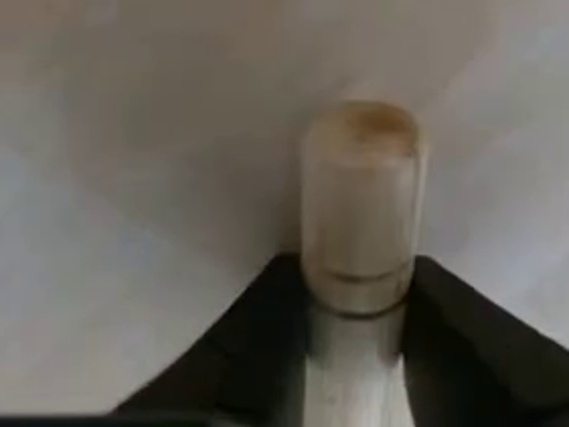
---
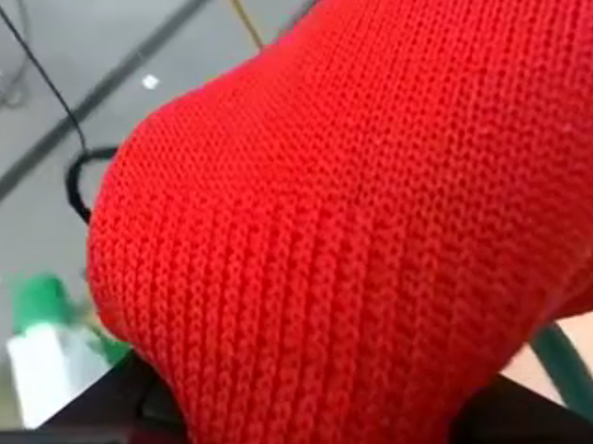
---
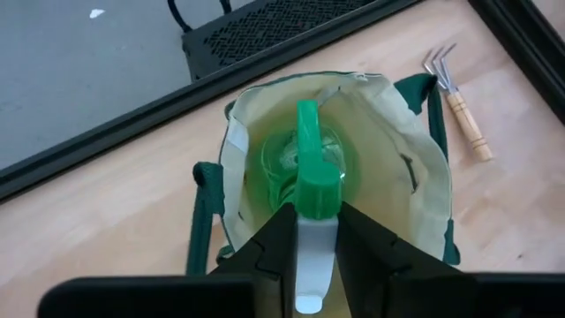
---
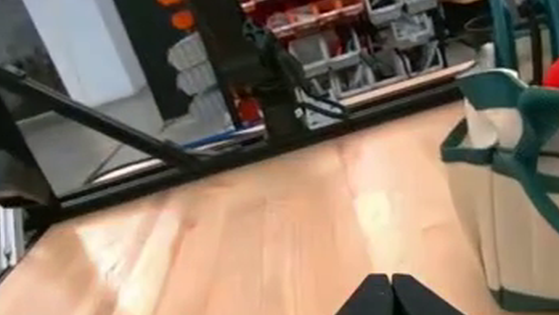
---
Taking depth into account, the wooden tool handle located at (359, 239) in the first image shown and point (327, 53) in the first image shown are 2.5 centimetres apart.
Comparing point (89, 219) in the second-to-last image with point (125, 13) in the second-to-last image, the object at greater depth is point (125, 13) in the second-to-last image.
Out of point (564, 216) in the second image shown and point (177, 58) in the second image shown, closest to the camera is point (564, 216) in the second image shown.
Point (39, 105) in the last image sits 71.7 centimetres from the camera.
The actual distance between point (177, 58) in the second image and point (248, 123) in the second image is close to 176.8 centimetres.
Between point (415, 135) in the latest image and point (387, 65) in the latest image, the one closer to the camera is point (415, 135) in the latest image.
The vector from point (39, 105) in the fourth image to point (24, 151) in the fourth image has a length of 7.8 centimetres.
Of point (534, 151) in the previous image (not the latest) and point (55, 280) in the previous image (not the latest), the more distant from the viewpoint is point (534, 151) in the previous image (not the latest).
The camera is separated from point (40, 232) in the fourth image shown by 75.6 centimetres.
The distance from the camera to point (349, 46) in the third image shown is 34.9 centimetres.
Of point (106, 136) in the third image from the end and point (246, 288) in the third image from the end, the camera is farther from point (106, 136) in the third image from the end.
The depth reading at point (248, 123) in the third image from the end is 7.1 centimetres.
